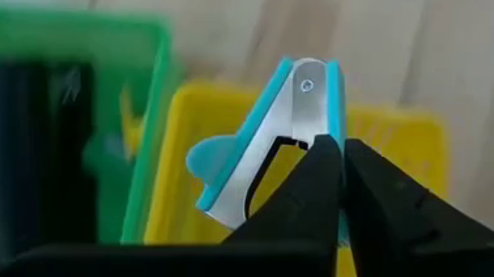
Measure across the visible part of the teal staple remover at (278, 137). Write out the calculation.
Physical size ≈ 5.5 cm
Edges: (204, 211), (341, 77)
Size in pixels = √((341 − 204)² + (211 − 77)²) = 192 px
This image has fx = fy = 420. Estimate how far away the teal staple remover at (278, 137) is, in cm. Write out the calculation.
Distance from the camera = focal length × physical size / size in pixels = 420 × 5.5 / 192 = 12.0 cm
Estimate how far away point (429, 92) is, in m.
0.255
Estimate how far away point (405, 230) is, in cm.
6.3
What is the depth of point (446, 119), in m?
0.252
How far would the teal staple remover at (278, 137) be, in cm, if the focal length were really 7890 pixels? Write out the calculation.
Distance from the camera = focal length × physical size / size in pixels = 7890 × 5.5 / 192 = 226.0 cm
